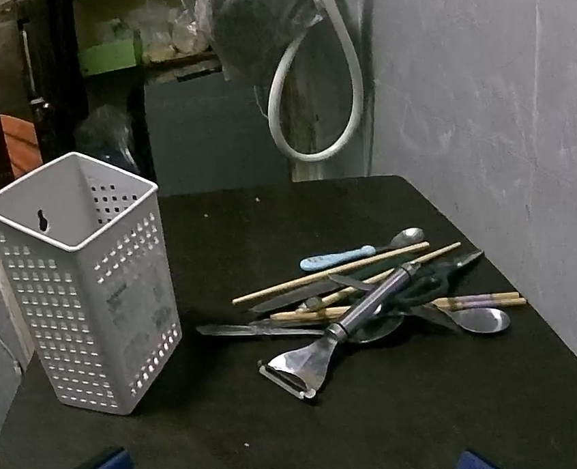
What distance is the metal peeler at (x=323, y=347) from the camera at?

16.3 inches or so.

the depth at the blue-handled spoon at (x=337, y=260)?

I'd estimate 22.2 inches.

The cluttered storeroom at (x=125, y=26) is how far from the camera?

Around 82.3 inches.

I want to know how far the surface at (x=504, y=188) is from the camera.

Looks like 20.5 inches.

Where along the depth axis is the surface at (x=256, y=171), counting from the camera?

58.1 inches from the camera.

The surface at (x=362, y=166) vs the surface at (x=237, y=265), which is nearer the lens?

Should be the surface at (x=237, y=265).

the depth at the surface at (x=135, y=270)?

Estimated at 14.7 inches.

